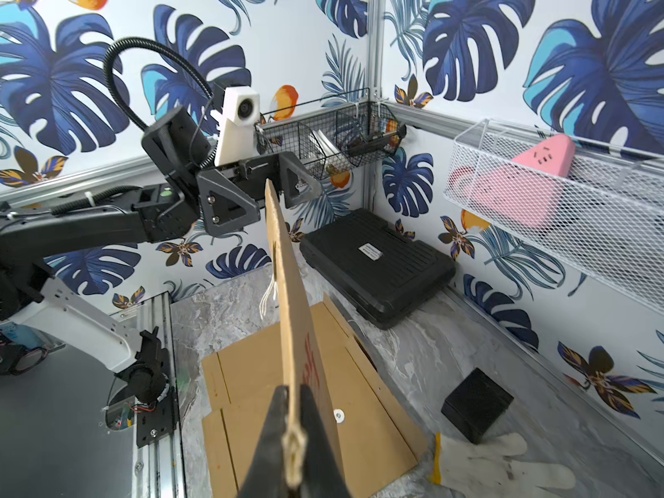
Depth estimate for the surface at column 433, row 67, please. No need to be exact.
About 0.66 metres.
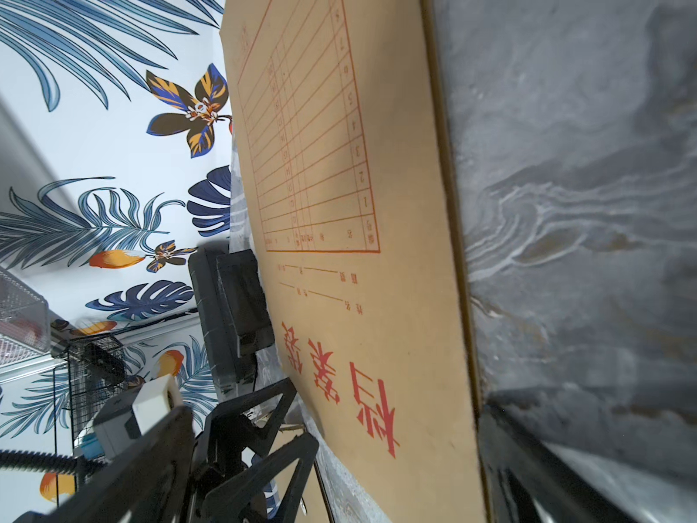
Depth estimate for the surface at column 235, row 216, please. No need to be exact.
About 0.44 metres.
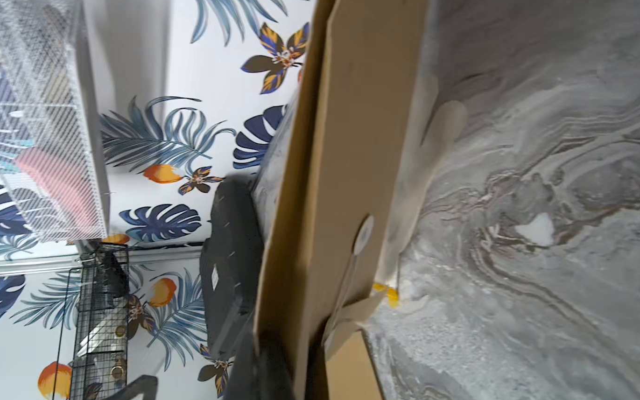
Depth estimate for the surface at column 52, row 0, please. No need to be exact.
About 0.25 metres.
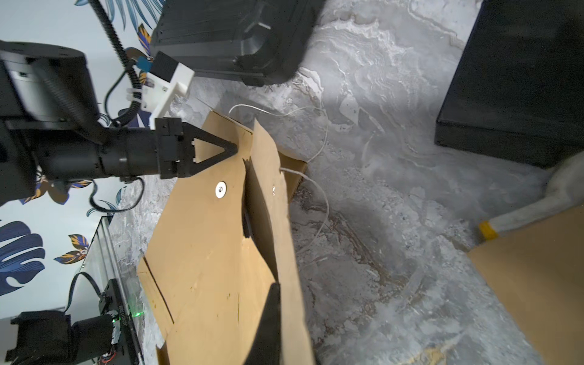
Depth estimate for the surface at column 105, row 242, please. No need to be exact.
About 0.54 metres.
